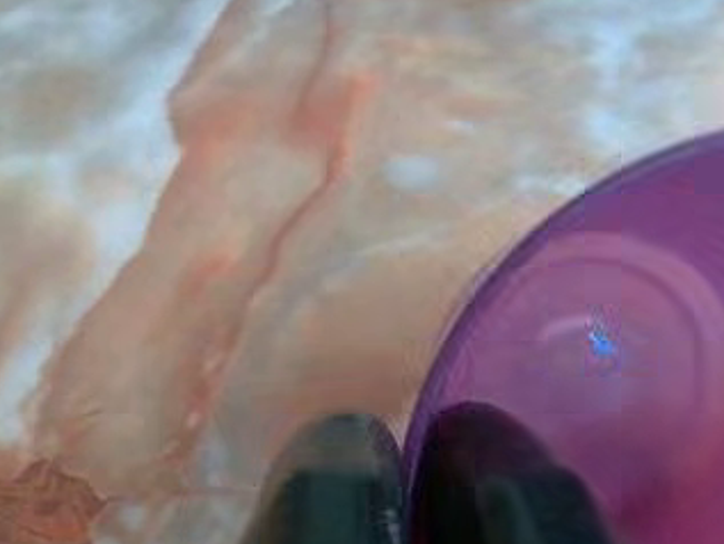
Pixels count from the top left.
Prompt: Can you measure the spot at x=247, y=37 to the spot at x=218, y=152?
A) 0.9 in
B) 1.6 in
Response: B

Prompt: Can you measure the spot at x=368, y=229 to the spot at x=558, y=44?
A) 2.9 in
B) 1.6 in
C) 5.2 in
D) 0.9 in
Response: A

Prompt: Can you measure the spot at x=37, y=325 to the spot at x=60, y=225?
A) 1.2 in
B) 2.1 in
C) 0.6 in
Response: A

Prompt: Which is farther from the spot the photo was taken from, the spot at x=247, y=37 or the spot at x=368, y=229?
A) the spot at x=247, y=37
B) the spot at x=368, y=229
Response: A

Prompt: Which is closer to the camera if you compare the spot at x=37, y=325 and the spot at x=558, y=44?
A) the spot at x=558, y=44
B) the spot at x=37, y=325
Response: B

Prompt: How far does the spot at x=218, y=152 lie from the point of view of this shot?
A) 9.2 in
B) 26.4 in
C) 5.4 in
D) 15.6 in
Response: A

